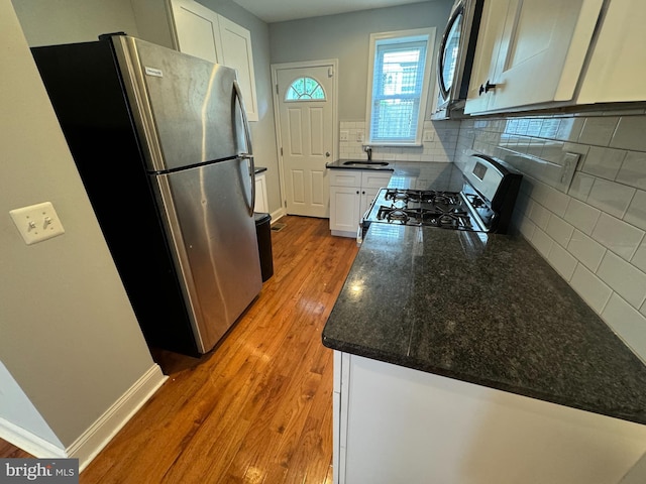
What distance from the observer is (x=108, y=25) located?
190 centimetres

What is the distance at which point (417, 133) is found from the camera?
326 centimetres

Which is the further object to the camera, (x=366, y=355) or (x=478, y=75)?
(x=478, y=75)

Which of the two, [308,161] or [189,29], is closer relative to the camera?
[189,29]

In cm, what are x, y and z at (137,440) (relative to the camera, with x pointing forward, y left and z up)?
(128, 89, -95)

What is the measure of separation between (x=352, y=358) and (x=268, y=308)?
5.18 feet

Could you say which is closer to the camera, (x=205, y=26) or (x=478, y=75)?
(x=478, y=75)

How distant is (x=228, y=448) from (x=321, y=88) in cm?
369

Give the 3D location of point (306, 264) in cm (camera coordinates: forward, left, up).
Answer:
(282, 18, -24)

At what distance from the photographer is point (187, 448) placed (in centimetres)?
124

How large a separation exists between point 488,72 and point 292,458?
1.79 m

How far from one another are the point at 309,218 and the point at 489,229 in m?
3.09

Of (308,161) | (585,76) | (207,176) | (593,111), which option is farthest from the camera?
(308,161)

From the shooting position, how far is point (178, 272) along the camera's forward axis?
143 centimetres

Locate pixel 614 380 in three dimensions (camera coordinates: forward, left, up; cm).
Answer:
(54, -59, -28)

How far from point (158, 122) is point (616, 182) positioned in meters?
1.59

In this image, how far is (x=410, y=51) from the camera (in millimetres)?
3055

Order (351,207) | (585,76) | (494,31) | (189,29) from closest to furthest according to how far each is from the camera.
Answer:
(585,76)
(494,31)
(189,29)
(351,207)

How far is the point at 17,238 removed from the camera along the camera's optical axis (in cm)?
88

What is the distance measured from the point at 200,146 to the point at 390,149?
8.67ft

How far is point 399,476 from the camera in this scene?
2.64 feet

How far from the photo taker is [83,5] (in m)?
1.73

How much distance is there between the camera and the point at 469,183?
179 cm
